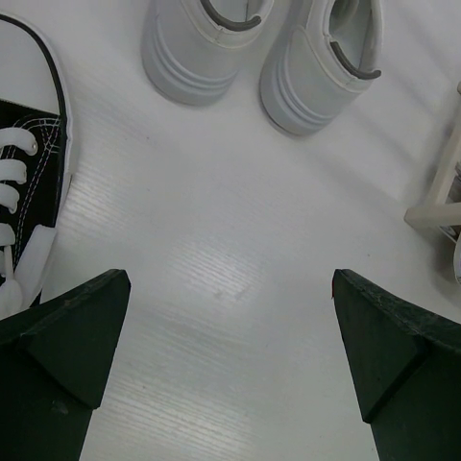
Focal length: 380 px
Query: Going left to right through the image, is the white rubber sole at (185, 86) the first of the white rubber sole and the black sneaker you would count?
Result: no
Query: In a top-bottom mirrored copy of this photo, which side shows the black sneaker, left or right?
Result: left
